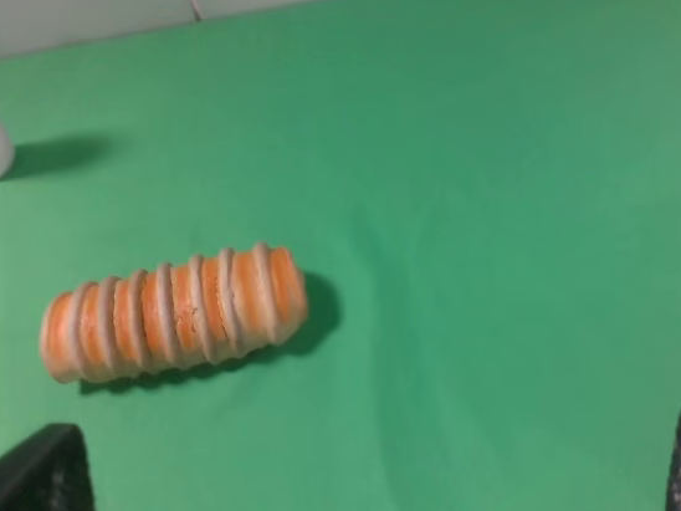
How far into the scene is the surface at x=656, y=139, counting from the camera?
49.6 cm
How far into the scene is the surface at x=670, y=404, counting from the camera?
37.3 cm
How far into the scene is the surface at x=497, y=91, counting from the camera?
54.8 cm
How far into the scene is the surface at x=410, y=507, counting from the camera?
35.5 cm
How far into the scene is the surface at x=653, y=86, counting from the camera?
53.1 cm
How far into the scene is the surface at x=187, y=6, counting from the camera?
64.3 cm
